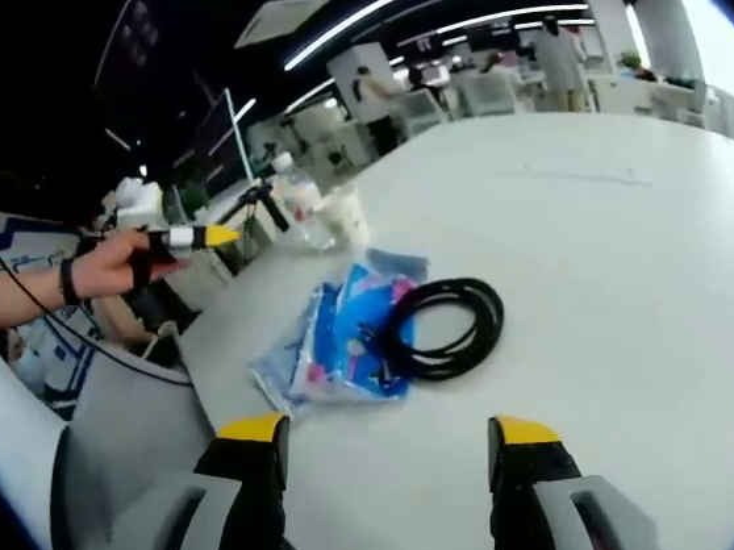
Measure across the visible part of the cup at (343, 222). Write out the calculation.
Real size ≈ 5.4 cm
Endpoints: (332, 232), (360, 209)
Size in the image = √((360 - 332)² + (232 - 209)²) = 36 px
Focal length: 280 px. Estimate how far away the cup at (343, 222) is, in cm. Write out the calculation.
Depth = focal length × real size / size in the image = 280 × 5.4 / 36 = 42.0 cm
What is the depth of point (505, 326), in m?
0.217
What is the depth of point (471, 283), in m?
0.249
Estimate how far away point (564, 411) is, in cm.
14.2
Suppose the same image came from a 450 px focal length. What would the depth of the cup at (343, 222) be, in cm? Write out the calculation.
Depth = focal length × real size / size in the image = 450 × 5.4 / 36 = 67.5 cm
